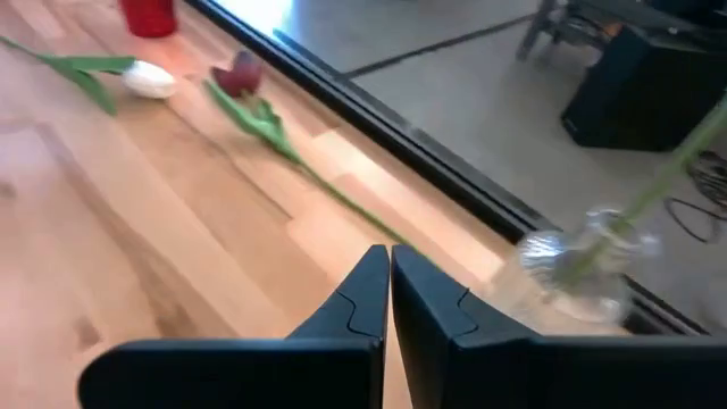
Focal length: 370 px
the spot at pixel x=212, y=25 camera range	19.2 in.
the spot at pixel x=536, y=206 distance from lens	63.1 in.
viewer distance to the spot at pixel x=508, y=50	104.7 in.
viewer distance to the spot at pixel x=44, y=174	11.2 in.
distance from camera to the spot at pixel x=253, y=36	18.0 in.
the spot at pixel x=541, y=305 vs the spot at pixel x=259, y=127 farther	The spot at pixel x=259, y=127.
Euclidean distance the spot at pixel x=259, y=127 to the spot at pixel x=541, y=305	10.8 in.
